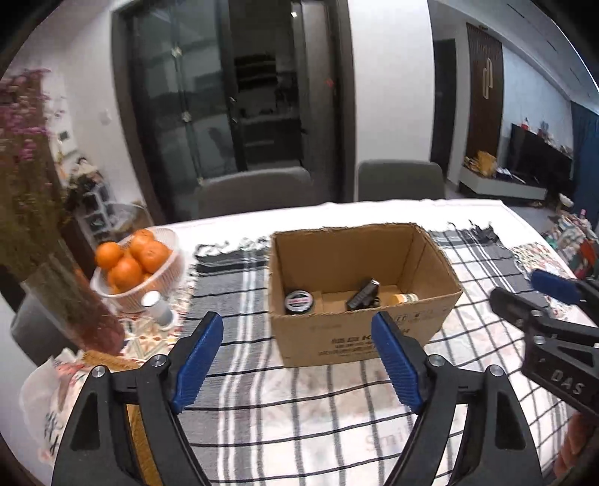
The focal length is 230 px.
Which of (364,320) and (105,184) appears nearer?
(364,320)

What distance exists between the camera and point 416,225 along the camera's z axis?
0.325 metres

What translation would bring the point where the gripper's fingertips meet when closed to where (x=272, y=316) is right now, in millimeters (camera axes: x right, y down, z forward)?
(-24, 28, 93)

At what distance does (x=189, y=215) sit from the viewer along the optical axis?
1.717 m

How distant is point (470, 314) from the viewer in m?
0.345

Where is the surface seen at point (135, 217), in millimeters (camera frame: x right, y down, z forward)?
(-1182, -273, 1370)

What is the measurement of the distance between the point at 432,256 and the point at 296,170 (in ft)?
1.671

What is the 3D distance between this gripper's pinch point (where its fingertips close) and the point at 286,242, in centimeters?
21.6

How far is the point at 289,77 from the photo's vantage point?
178.1 centimetres

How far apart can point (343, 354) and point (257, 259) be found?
1.006ft

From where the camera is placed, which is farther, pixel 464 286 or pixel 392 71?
pixel 392 71

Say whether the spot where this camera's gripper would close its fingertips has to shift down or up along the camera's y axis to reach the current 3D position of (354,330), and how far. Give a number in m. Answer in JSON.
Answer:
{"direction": "down", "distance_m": 0.051}

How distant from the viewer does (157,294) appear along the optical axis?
1.192 ft

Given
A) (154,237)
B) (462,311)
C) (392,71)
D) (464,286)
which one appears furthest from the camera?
(392,71)

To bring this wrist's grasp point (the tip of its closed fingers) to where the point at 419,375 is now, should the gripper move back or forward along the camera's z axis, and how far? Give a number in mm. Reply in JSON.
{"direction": "back", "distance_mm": 64}

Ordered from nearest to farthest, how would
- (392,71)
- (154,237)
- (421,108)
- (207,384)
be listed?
(207,384), (154,237), (392,71), (421,108)

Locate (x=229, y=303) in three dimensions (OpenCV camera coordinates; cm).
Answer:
(-13.2, 9.7, 42.9)

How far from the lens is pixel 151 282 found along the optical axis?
38.8 centimetres

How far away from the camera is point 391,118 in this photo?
1.218 meters

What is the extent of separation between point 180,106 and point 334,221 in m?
1.361

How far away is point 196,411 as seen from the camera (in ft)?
0.863

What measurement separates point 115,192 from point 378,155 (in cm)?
198.8

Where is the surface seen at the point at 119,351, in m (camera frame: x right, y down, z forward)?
(-0.362, 0.199, 0.336)

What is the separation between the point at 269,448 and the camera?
224mm

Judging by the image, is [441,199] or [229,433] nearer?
[229,433]

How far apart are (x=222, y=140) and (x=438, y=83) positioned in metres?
3.011

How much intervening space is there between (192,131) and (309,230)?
144.0 cm
